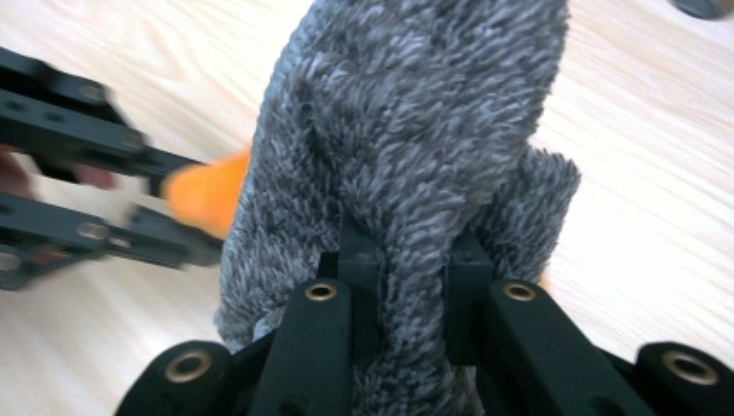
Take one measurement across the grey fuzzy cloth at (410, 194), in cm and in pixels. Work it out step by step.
Real size ~ 7.6 cm
Opposite edges: (254, 153), (558, 234)
Apparent size = sqrt((558 - 254)**2 + (234 - 153)**2) = 315 px
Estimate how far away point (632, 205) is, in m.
0.216
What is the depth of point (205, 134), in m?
0.247
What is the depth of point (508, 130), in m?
0.075
